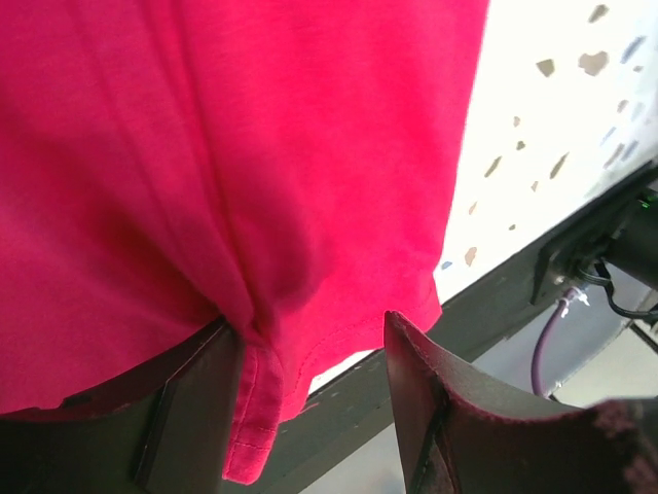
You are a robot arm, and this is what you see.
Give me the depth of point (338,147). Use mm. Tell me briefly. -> 133 mm from the camera.
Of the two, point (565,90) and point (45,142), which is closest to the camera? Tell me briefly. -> Point (45,142) is closer.
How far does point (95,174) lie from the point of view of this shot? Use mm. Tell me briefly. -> Maybe 97 mm.
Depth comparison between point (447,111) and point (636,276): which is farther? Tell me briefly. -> Point (636,276).
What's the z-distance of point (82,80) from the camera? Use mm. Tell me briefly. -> It's 85 mm away.
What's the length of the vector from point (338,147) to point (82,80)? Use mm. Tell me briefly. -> That's roughly 73 mm.
